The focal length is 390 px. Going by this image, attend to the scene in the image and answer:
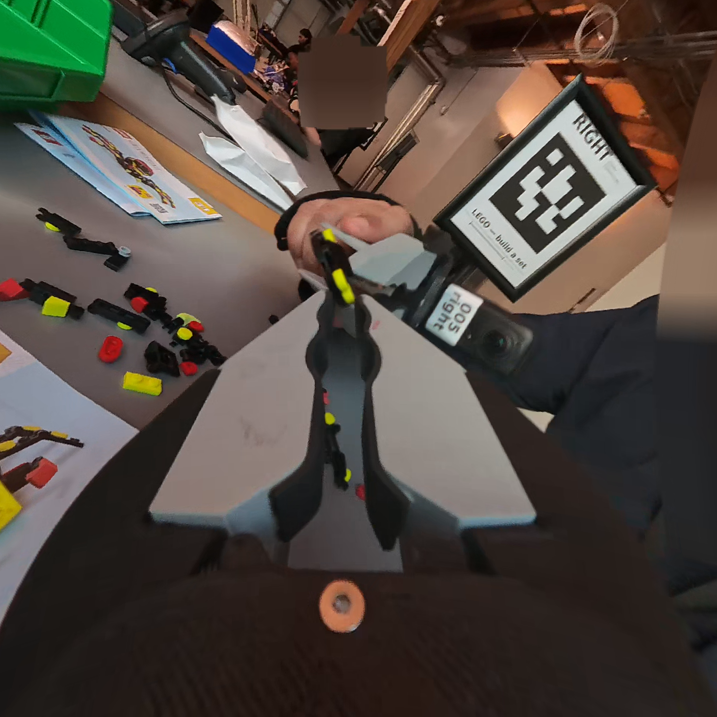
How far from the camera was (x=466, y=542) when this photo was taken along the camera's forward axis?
64mm

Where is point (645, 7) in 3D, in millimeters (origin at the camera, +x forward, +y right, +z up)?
(3164, 2406, 2955)

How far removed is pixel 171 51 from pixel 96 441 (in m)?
0.676

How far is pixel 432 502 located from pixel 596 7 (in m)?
4.606

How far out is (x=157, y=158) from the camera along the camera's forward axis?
0.401 m

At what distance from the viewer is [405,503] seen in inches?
2.75

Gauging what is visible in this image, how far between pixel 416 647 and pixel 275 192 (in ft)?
1.570

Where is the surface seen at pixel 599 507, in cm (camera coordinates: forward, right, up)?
(6.8, 4.0, -2.4)

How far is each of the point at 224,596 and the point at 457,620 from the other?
0.030 m

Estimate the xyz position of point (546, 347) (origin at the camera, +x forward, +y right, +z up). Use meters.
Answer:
(0.449, 0.212, 0.014)

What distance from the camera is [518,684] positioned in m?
0.047

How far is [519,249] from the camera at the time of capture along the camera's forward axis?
2.446 ft

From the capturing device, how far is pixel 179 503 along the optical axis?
6.7 centimetres

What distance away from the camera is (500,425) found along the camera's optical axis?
0.083 metres

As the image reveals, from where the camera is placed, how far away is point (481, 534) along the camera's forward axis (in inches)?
2.54

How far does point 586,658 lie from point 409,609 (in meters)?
0.020

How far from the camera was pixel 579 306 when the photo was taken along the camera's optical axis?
4.615 metres

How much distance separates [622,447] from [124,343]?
40.6 cm
